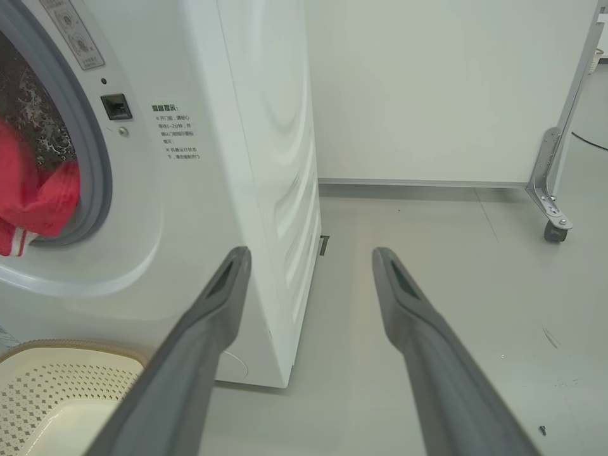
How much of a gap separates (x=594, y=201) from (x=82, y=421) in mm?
1415

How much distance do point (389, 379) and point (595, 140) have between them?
58.84 inches

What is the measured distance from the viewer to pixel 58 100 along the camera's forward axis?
0.905 feet

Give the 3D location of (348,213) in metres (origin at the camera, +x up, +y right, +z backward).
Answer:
(0.048, 0.139, -0.992)

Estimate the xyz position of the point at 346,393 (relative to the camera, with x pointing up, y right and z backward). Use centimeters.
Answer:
(-28.6, 7.2, -52.0)

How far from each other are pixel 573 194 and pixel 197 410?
1275 millimetres

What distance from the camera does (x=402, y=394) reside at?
0.512 metres

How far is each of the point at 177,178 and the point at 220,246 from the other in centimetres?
8.2

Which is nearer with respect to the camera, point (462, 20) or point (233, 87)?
point (233, 87)

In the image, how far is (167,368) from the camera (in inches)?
2.57

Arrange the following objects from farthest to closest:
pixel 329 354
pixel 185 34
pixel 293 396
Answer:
pixel 329 354 → pixel 293 396 → pixel 185 34

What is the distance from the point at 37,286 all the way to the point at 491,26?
3.255 ft

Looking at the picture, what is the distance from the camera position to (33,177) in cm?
33.3

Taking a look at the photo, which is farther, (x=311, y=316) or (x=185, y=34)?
(x=311, y=316)

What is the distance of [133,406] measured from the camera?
0.188ft

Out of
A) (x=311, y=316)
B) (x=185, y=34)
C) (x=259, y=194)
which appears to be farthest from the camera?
(x=311, y=316)

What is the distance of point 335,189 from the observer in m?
1.123

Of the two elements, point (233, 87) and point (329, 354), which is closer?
point (233, 87)

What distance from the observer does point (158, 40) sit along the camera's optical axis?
22.7 cm

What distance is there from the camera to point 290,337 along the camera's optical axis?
1.706 ft

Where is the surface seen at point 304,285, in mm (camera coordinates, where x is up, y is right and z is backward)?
(-120, 0, -657)

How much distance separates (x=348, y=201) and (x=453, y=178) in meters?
0.321

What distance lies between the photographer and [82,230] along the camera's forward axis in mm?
371
